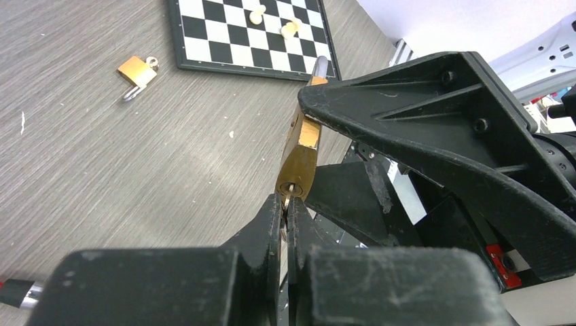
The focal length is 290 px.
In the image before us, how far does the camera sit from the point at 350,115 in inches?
5.05

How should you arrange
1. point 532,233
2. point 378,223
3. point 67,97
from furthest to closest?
point 67,97 > point 378,223 > point 532,233

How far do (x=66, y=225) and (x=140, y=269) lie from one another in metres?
0.365

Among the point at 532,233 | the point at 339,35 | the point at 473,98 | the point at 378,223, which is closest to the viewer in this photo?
the point at 532,233

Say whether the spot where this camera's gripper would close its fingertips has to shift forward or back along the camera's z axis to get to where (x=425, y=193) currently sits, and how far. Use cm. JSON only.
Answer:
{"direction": "forward", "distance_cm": 3.6}

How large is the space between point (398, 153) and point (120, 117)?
0.363 metres

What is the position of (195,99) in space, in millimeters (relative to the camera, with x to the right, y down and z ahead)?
(-135, -94, 431)

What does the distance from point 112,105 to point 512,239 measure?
0.414 meters

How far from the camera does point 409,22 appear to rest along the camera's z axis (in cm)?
73.6

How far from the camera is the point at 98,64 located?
37.2 centimetres

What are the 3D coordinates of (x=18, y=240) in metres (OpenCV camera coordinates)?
(-0.272, 0.078, 0.293)

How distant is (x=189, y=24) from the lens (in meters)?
0.431

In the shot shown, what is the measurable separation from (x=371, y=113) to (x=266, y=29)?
1.442ft

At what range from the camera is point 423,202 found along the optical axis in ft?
0.617

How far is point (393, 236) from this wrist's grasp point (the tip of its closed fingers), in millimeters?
80

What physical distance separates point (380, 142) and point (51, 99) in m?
0.383

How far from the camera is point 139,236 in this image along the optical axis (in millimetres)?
351

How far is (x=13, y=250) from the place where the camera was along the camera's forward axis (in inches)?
11.39

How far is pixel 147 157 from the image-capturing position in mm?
376

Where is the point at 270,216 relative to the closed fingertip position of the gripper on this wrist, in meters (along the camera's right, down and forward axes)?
(-0.003, 0.001, -0.039)

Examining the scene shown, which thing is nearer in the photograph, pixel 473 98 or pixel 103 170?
pixel 473 98

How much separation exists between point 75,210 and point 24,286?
8.2 centimetres

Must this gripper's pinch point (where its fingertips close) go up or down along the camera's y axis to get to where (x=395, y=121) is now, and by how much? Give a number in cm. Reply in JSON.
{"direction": "up", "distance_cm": 3.7}

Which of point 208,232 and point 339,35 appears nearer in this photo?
point 208,232

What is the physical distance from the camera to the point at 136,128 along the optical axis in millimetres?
378

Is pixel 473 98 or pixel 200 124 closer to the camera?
pixel 473 98

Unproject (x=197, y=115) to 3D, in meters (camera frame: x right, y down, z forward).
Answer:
(-0.132, -0.070, 0.426)
